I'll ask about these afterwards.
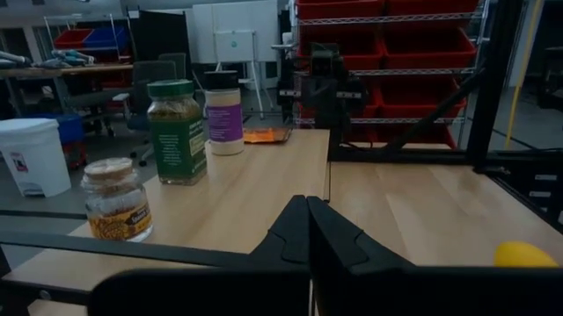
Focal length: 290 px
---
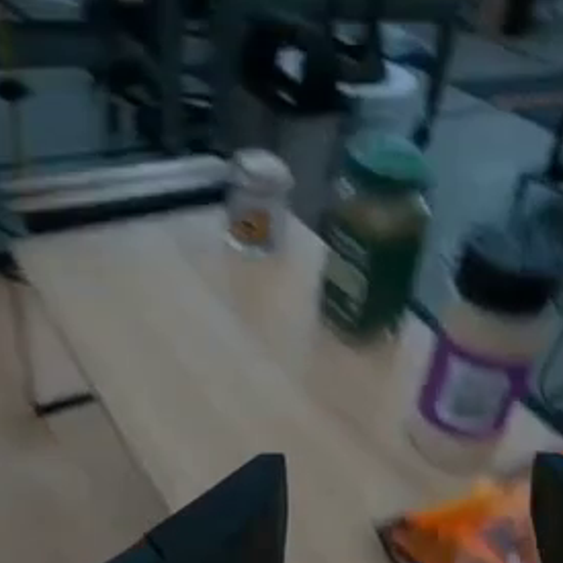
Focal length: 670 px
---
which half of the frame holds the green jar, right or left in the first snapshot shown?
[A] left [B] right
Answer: A
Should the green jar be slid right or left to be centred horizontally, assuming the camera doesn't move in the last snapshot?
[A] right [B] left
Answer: B
